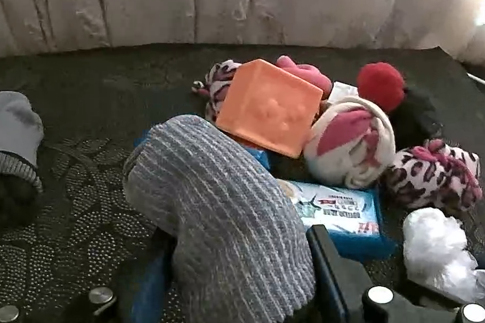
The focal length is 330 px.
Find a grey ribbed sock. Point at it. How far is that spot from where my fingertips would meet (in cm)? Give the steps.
Where the fingertips would meet: at (239, 231), depth ≈ 13.1 cm
Grey ribbed sock: at (220, 214), depth ≈ 9.5 cm
Forward = object depth - fingertip depth = 9.5 - 13.1 = -3.6 cm
Right of the fingertips ≈ -0.6 cm
Down from the fingertips ≈ -1.5 cm
Distance = √(forward² + right² + down²) = √((-3.6)² + (-0.6)² + (-1.5)²) = 3.9 cm
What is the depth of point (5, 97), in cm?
20.4
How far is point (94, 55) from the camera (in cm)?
39.2
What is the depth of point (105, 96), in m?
0.315
